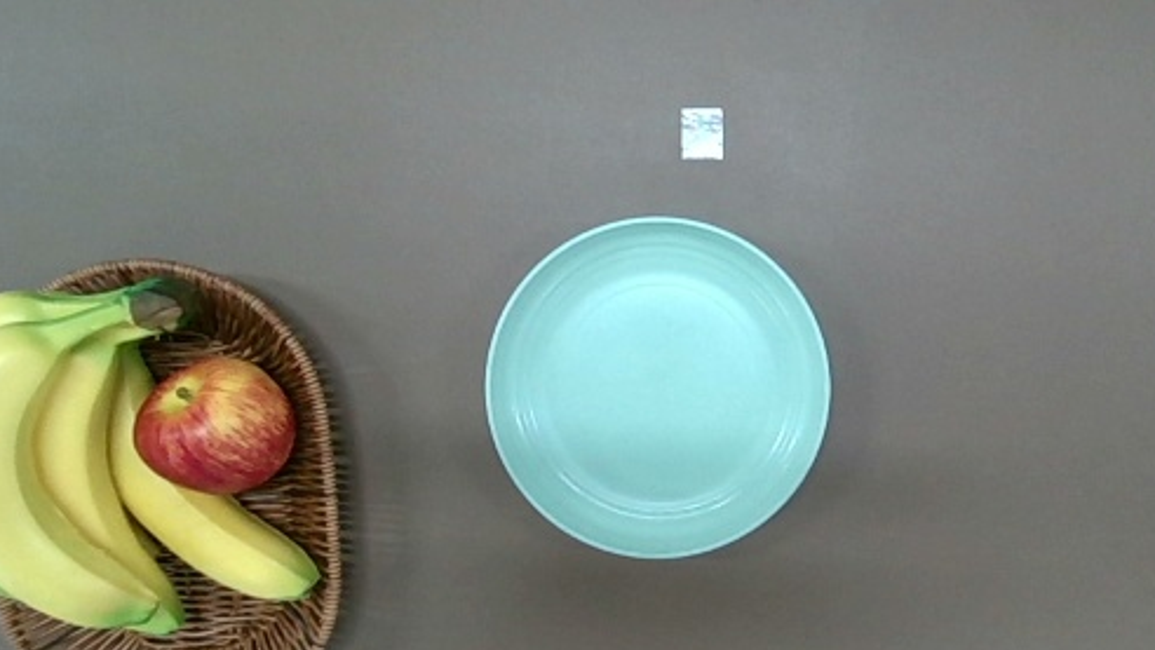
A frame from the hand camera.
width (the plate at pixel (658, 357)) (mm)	198
